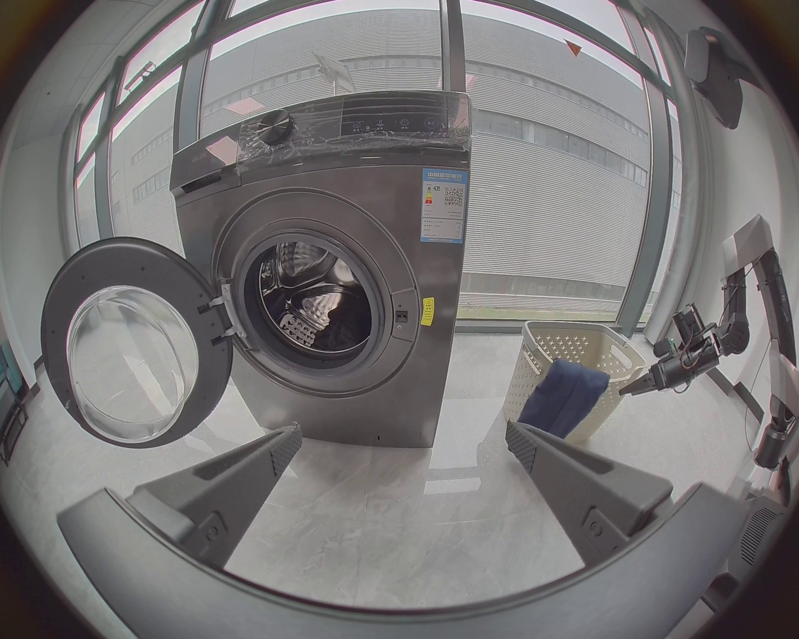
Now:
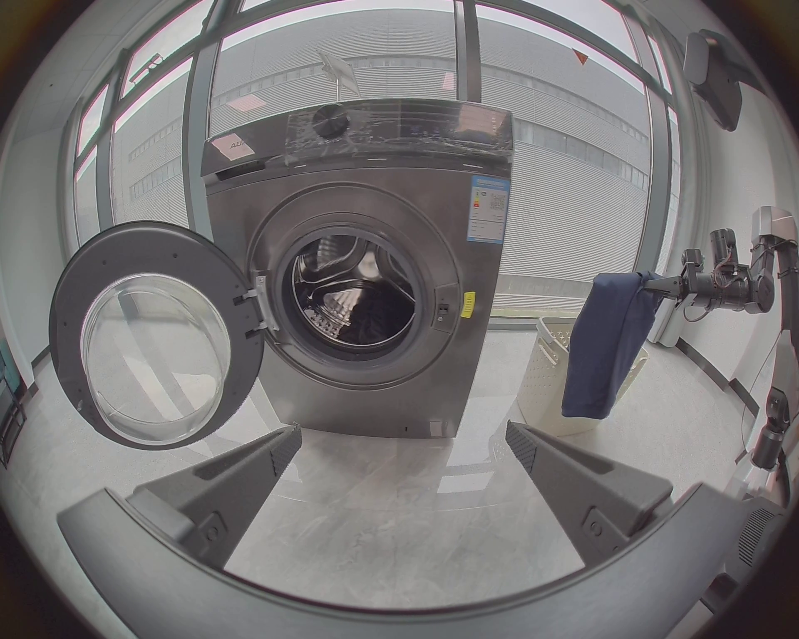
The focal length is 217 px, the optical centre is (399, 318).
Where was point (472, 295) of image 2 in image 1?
[431, 301]
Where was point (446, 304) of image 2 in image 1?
[405, 311]
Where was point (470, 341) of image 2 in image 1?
[438, 349]
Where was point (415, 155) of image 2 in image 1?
[360, 154]
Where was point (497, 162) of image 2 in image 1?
[450, 153]
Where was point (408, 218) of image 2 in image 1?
[356, 221]
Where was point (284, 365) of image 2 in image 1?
[254, 371]
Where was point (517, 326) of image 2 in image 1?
[512, 329]
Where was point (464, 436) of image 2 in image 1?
[443, 446]
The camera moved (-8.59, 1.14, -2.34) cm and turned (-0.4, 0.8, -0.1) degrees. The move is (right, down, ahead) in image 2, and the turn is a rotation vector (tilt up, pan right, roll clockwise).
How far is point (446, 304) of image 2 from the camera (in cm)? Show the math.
In image 1: (405, 311)
Lens distortion: small
Corrected for the turn = (405, 311) rotated by (0.4, -0.8, 0.1) degrees = (402, 309)
Parallax in x = 402 - 446 = -44 px
Pixels from centre = 402 - 399 = 3 px
Depth = (focal length * move right - pixels from centre * move ahead) / parallax = (217 * (-8.59) - 3 * (-2.34)) / (-44) = (-1864.03 - (-7.02)) / (-44) = -1857.01 / (-44) = 42.2 cm
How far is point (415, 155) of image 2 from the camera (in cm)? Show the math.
In image 1: (360, 154)
Lens distortion: too large to triangulate
Estimated depth ≈ 28.6 cm
